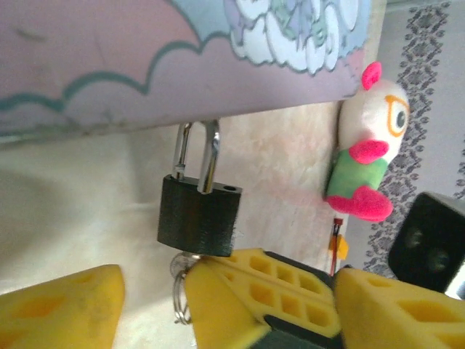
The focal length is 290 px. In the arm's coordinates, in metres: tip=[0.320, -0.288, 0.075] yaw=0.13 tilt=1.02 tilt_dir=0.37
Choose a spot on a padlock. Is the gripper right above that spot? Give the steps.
Padlock: pixel (199, 209)
Going straight down, the gripper lands at: (113, 235)
Gap right in the picture ≈ 0.012 m
Gap up in the picture ≈ 0.018 m
Picture right, in the arm's axes = (cos(yaw), sin(yaw)) = (cos(0.13), sin(0.13)) = (0.992, 0.130)
Picture up, in the arm's axes = (-sin(yaw), cos(yaw)) = (-0.130, 0.992)
Move = gap right · picture right + gap up · picture up = 0.012 · (0.992, 0.130) + 0.018 · (-0.130, 0.992) = (0.010, 0.019) m
New position = tip + move = (0.320, -0.288) + (0.010, 0.019) = (0.330, -0.269) m
Length of the move = √(0.010² + 0.019²) = 0.021 m
Lined up (within 0.02 m)? 0.021 ≥ 0.02, so no
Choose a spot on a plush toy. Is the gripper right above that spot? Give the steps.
Plush toy: pixel (373, 118)
Going straight down, the gripper lands at: (113, 235)
Gap right in the picture ≈ 0.322 m
Gap up in the picture ≈ 0.041 m
Picture right, in the arm's axes = (cos(yaw), sin(yaw)) = (cos(0.13), sin(0.13)) = (0.992, 0.130)
Picture up, in the arm's axes = (-sin(yaw), cos(yaw)) = (-0.130, 0.992)
Move = gap right · picture right + gap up · picture up = 0.322 · (0.992, 0.130) + 0.041 · (-0.130, 0.992) = (0.314, 0.083) m
New position = tip + move = (0.320, -0.288) + (0.314, 0.083) = (0.634, -0.205) m
Length of the move = √(0.314² + 0.083²) = 0.325 m
Lined up (within 0.02 m)? 0.325 ≥ 0.02, so no
